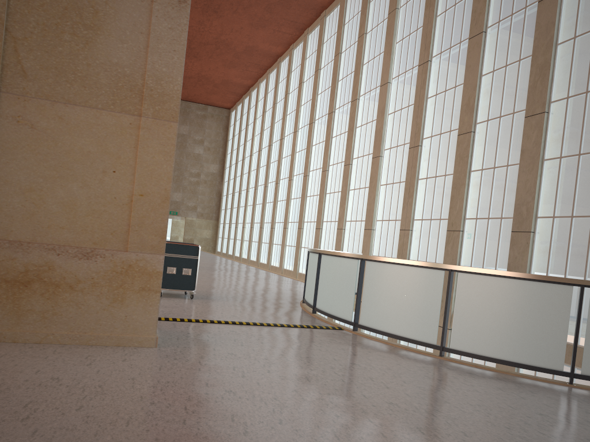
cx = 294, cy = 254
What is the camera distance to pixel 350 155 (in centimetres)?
2736

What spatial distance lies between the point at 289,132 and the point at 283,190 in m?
4.43

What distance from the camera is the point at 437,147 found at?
2005cm

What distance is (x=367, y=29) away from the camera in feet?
89.1

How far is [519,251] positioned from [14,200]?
43.8ft

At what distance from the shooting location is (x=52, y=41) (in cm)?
732

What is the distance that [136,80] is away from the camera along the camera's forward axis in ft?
25.3

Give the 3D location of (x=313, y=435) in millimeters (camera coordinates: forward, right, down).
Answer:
(4981, 183, 1770)

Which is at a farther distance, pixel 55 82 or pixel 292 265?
pixel 292 265

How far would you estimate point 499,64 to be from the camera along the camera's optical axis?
55.9 feet

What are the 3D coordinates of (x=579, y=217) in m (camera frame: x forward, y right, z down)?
(13.52, 7.54, -0.97)

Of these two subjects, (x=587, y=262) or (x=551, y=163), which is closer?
(x=587, y=262)

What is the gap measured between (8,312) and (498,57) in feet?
54.1

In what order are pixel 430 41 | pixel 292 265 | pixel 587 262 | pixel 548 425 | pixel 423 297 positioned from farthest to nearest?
pixel 292 265 > pixel 430 41 > pixel 587 262 > pixel 423 297 > pixel 548 425

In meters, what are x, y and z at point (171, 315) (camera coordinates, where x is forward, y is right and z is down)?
(11.14, -2.70, 1.34)

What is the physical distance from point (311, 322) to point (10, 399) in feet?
26.2

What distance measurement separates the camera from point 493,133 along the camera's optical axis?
1702 cm

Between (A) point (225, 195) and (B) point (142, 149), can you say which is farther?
(A) point (225, 195)

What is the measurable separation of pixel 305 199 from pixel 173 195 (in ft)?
102

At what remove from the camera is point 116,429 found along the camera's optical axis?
460cm

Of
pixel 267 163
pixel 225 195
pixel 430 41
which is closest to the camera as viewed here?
pixel 430 41

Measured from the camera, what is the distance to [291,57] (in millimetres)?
39620

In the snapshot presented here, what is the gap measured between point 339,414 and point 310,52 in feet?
112
